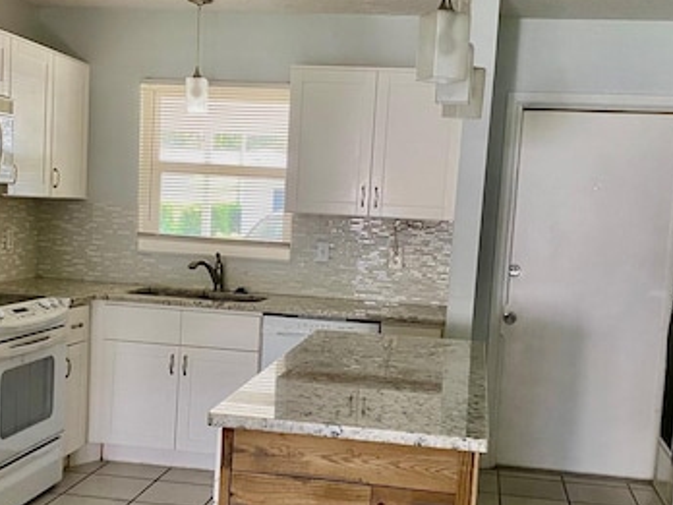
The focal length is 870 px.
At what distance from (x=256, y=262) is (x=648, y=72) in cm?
230

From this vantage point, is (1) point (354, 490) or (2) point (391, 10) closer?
(1) point (354, 490)

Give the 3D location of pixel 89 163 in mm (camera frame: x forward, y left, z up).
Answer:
(5008, 1417, 508)

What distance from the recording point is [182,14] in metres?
4.90

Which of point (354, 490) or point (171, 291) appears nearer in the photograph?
point (354, 490)

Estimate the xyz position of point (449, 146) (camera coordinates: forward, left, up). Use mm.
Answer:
(4381, -559, 523)

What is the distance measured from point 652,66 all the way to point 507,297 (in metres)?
1.40

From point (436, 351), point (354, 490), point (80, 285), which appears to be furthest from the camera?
point (80, 285)

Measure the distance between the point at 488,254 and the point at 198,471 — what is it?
6.36ft

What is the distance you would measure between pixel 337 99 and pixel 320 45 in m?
0.49

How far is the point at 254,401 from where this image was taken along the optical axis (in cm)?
211

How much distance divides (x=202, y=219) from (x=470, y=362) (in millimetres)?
2477

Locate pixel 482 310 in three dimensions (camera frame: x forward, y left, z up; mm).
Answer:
(4813, -805, -323)

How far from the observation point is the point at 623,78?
4652mm

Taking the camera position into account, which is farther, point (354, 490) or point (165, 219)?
point (165, 219)

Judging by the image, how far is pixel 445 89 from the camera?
2544 millimetres

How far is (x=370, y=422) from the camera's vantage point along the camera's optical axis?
1.94 meters

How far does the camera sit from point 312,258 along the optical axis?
15.9 feet

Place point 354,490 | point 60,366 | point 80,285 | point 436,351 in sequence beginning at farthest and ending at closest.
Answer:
point 80,285 > point 60,366 > point 436,351 > point 354,490

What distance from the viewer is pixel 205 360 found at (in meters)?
4.31

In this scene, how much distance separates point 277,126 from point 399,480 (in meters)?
3.19

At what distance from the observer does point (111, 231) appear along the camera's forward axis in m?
5.00

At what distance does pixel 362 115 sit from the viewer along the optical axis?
4463mm
